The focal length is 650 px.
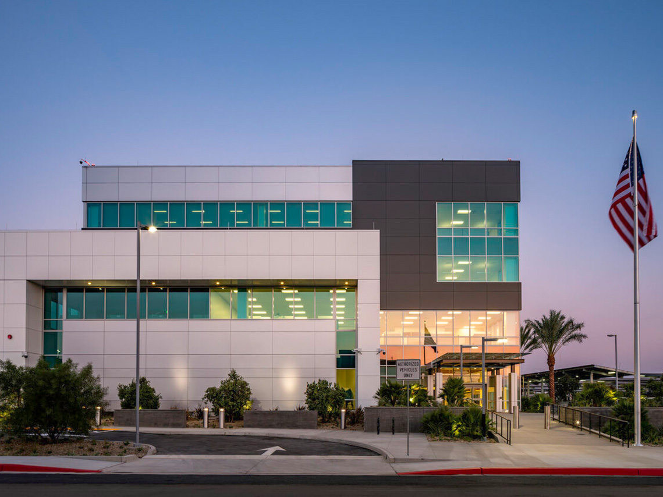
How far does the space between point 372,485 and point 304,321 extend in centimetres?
2324

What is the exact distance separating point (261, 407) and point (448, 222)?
17754 mm

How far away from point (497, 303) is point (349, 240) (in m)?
12.0

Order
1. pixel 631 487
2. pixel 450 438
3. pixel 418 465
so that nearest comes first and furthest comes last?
pixel 631 487 → pixel 418 465 → pixel 450 438

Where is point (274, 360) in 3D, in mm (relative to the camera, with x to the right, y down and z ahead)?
(-3462, 6800, 39219)

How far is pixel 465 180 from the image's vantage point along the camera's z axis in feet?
147

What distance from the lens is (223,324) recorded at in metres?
39.6

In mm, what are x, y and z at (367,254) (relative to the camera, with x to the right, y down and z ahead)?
(2140, 334, 39022)

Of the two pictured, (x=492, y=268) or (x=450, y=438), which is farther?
(x=492, y=268)

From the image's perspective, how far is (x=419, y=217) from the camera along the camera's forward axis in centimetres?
4475

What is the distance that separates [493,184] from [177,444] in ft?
92.8

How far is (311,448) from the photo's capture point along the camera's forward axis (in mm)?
25431

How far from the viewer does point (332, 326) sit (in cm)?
3969

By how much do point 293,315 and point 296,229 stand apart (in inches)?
254

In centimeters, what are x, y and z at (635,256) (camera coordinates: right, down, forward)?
(1180, 30, 2519)

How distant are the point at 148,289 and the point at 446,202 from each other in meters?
20.8

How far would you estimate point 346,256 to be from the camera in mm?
38948

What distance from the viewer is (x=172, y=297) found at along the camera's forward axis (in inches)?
1582

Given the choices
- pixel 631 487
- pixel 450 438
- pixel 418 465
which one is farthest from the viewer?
pixel 450 438

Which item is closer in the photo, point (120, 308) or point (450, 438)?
point (450, 438)

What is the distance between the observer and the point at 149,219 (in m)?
43.7

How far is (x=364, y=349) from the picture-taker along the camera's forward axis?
38.5 metres

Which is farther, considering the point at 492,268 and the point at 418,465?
the point at 492,268
